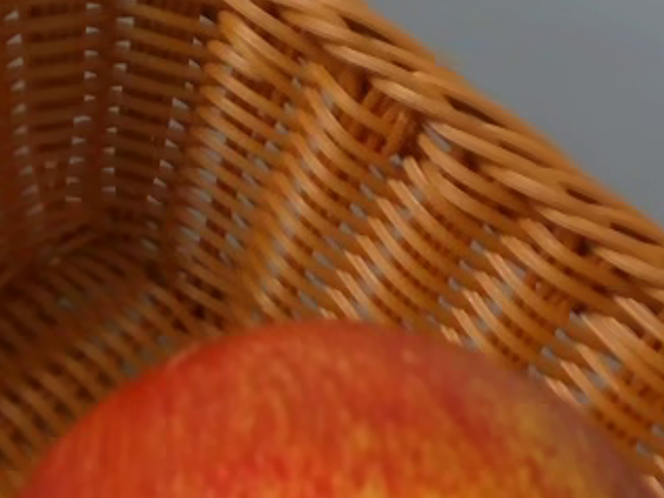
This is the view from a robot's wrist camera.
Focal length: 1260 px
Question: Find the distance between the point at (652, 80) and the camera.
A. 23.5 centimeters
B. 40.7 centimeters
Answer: B. 40.7 centimeters

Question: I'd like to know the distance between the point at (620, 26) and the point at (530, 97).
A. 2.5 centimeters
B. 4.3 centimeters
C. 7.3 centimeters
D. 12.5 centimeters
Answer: B. 4.3 centimeters

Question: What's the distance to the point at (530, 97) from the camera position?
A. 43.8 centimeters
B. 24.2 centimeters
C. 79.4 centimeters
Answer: A. 43.8 centimeters

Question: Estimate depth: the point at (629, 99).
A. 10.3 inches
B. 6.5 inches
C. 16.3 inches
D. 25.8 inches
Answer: C. 16.3 inches

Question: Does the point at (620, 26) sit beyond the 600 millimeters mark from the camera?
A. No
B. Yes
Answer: A. No

